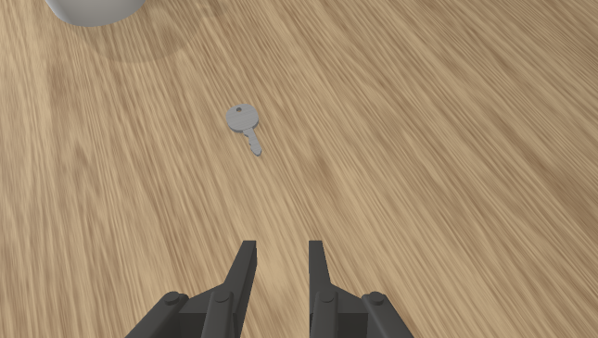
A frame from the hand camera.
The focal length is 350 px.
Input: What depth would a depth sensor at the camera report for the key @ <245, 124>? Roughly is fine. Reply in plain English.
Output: The key @ <245, 124> appears at a camera distance of 24 centimetres.
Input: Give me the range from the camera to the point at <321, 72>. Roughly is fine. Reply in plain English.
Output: Along the camera's viewing axis, the point at <321, 72> is 27 centimetres out.
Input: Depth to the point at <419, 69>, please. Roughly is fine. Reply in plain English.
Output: From where the picture was taken, the point at <419, 69> is about 27 centimetres away.
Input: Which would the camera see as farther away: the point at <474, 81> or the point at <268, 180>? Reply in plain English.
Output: Comparing the point at <268, 180> and the point at <474, 81>, the more distant object is the point at <474, 81>.
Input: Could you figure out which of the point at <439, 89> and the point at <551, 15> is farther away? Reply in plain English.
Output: When the point at <439, 89> and the point at <551, 15> are compared by camera distance, the farther is the point at <551, 15>.
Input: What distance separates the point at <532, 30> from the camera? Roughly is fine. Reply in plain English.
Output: The camera is separated from the point at <532, 30> by 30 centimetres.
